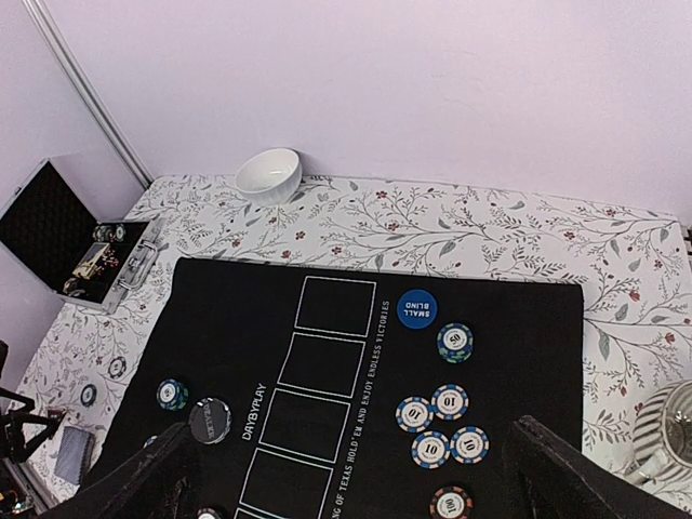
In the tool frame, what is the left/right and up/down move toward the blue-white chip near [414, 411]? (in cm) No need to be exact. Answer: Move the gripper 7 cm right and 22 cm down.
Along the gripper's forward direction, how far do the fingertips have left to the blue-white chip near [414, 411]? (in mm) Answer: 199 mm ahead.
